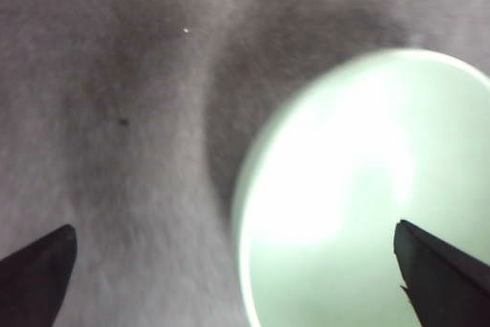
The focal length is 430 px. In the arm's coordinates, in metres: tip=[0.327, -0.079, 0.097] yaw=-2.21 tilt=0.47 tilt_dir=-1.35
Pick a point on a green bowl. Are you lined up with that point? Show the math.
Green bowl: pixel (382, 207)
Going straight down, the gripper lands at: (187, 196)
Error right in the picture ≈ 0.101 m
Error up in the picture ≈ -0.011 m
Picture right, in the arm's axes = (cos(yaw), sin(yaw)) = (cos(-2.21), sin(-2.21)) = (-0.597, -0.803)
Picture up, in the arm's axes = (-sin(yaw), cos(yaw)) = (0.803, -0.597)
Move = error right × picture right + error up × picture up = 0.101 × (-0.597, -0.803) + (-0.011) × (0.803, -0.597) = (-0.069, -0.075) m
Target = tip + move = (0.327, -0.079) + (-0.069, -0.075) = (0.258, -0.154) m
Length of the move = √((-0.069)² + (-0.075)²) = 0.102 m
Lined up (within 0.02 m)? 0.102 ≥ 0.02, so no
